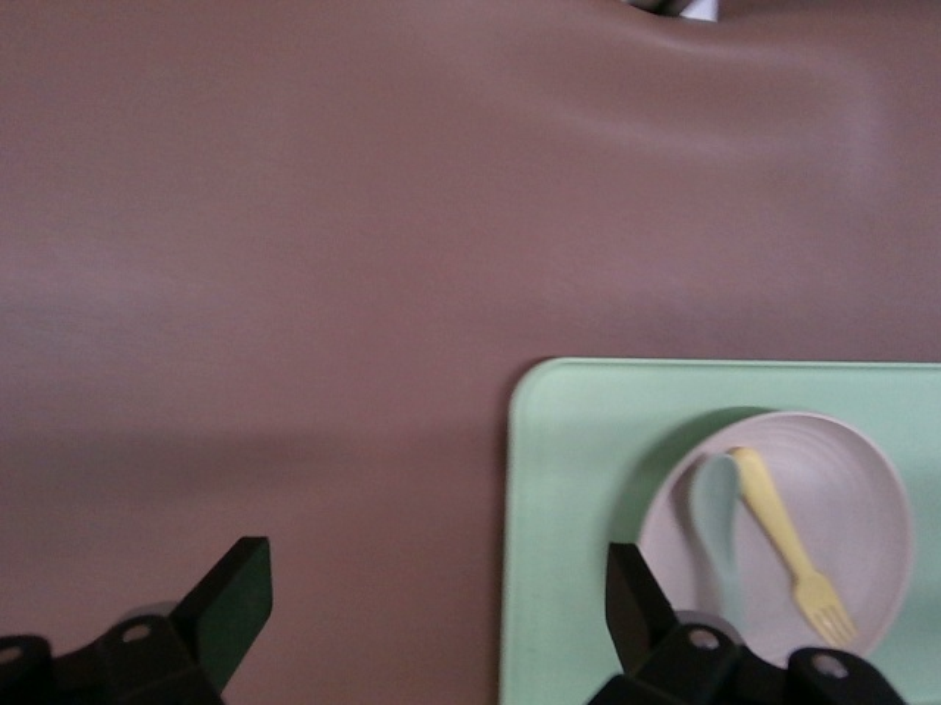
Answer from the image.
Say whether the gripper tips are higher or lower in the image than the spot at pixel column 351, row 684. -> Higher
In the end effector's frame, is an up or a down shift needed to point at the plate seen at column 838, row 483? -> Down
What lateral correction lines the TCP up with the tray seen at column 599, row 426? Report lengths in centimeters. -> 8.8 centimeters right
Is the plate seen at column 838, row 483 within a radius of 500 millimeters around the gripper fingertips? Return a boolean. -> True
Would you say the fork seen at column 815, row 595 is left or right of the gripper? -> Right
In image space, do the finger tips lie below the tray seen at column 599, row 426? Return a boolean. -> True
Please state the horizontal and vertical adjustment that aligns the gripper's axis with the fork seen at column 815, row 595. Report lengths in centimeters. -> 23.4 centimeters right; 11.1 centimeters down
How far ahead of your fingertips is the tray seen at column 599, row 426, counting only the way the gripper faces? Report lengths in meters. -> Approximately 0.195 meters
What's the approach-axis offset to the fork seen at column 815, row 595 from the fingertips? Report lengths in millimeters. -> Approximately 198 millimeters
